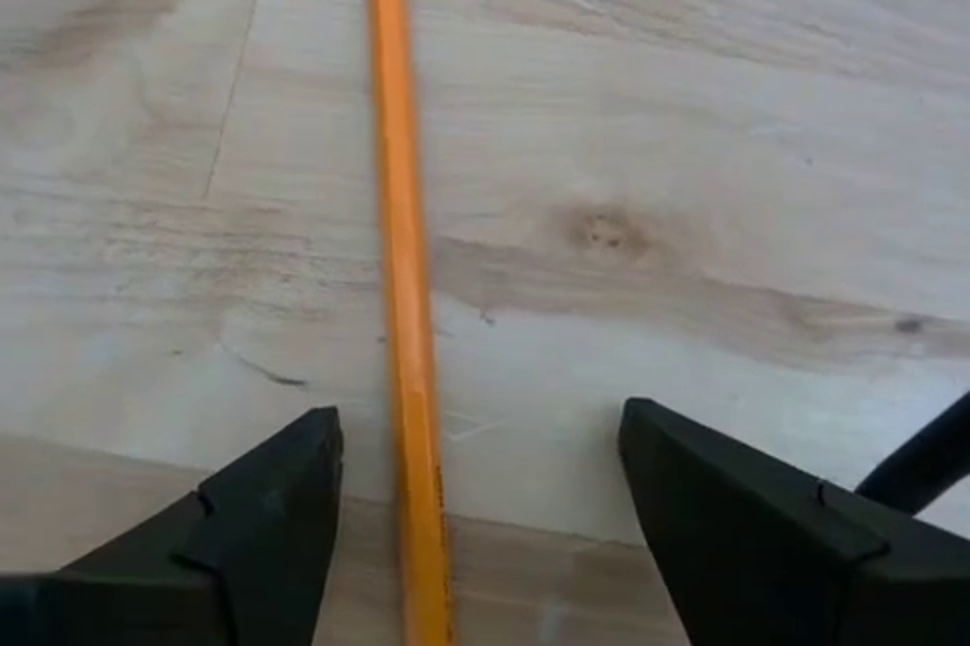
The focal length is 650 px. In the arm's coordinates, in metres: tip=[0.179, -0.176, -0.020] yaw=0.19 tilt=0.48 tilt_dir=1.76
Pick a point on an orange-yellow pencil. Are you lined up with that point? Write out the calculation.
Orange-yellow pencil: pixel (403, 289)
Going straight down, the gripper lands at: (476, 425)
Gap right in the picture ≈ -0.012 m
Gap up in the picture ≈ 0.022 m
Picture right, in the arm's axes = (cos(yaw), sin(yaw)) = (cos(0.19), sin(0.19)) = (0.982, 0.189)
Picture up, in the arm's axes = (-sin(yaw), cos(yaw)) = (-0.189, 0.982)
Move = gap right · picture right + gap up · picture up = -0.012 · (0.982, 0.189) + 0.022 · (-0.189, 0.982) = (-0.016, 0.019) m
Target = tip + move = (0.179, -0.176) + (-0.016, 0.019) = (0.163, -0.157) m
Length of the move = √((-0.016)² + 0.019²) = 0.025 m
Lined up (within 0.02 m)? 0.025 ≥ 0.02, so no
